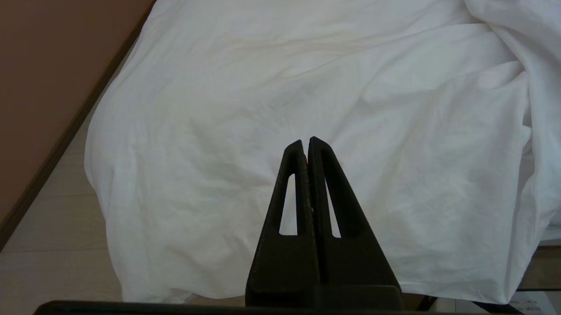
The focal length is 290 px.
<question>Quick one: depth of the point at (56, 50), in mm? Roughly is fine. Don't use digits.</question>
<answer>one thousand one hundred twenty-four millimetres</answer>
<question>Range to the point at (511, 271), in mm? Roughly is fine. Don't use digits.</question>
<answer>two hundred twenty-three millimetres</answer>
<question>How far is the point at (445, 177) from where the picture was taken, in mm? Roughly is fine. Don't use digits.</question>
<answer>two hundred thirty-eight millimetres</answer>
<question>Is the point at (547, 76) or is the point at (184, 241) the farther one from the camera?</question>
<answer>the point at (184, 241)</answer>
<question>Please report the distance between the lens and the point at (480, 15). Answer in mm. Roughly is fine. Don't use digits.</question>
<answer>three hundred twenty millimetres</answer>
